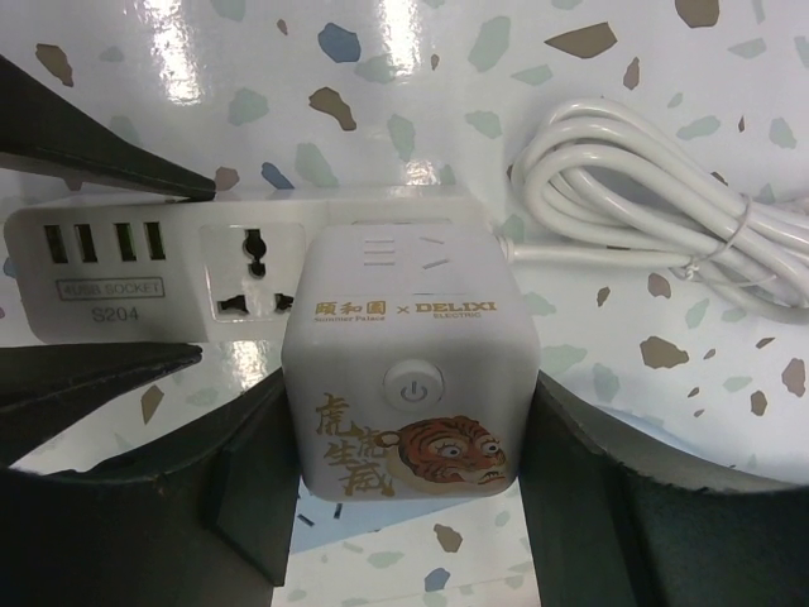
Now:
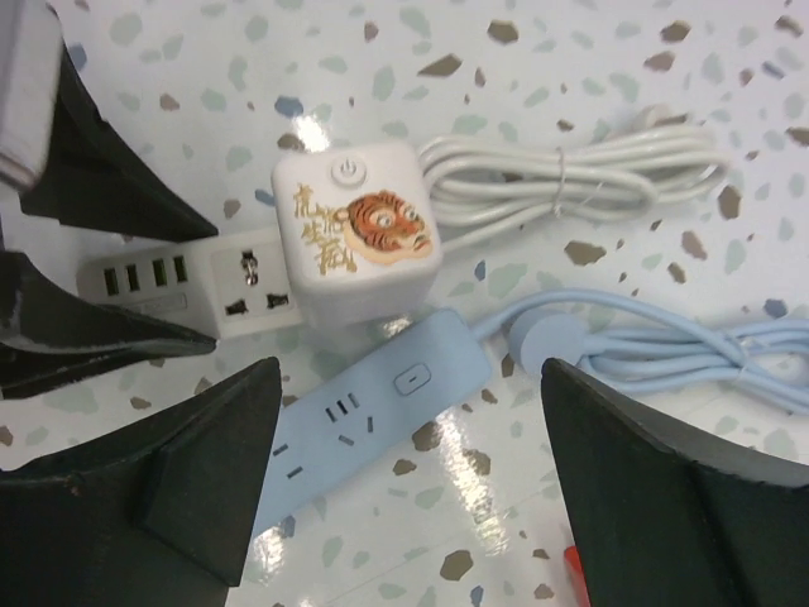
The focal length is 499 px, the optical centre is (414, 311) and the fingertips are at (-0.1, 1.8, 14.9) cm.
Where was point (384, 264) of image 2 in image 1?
[433, 493]
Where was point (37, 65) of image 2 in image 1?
out of view
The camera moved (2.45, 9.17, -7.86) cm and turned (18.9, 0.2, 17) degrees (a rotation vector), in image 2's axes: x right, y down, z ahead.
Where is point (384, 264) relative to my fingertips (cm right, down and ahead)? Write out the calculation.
In image 1: (433, 493)
Lens distortion: small
With the camera's turn undone = (433, 493) rotated by (-18.9, -0.2, -17) degrees = (526, 694)
Shift in y = 694 − 264 = 430 px
Pixels from centre = 694 − 311 = 383 px
Depth = (focal length × move down − pixels from centre × move ahead) / shift = (499 × 9.17 − 383 × (-7.86)) / 430 = (4575.83 − (-3010.38)) / 430 = 7586.21 / 430 = 17.6 cm
Right of the camera = (x − centre x) × depth / focal length = (384 − 414) × 17.6 / 499 = -1.1 cm
Down from the camera = (y − centre y) × depth / focal length = (264 − 311) × 17.6 / 499 = -1.7 cm
From the fingertips = (right, down, depth) − fingertips = (-1.1, -1.7, 17.6) − (-0.1, 1.8, 14.9) = (-1.0, -3.5, 2.7) cm
Between the fingers? no
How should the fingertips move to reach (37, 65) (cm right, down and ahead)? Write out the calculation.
In image 1: out of view, so can't triangulate
Depth ≈ 13.4 cm
Right of the camera ≈ -10.3 cm
Down from the camera ≈ -6.7 cm
From the fingertips = (right, down, depth) − fingertips = (-10.3, -6.7, 13.4) − (-0.1, 1.8, 14.9) = (-10.2, -8.5, -1.5) cm
Between the fingers? no
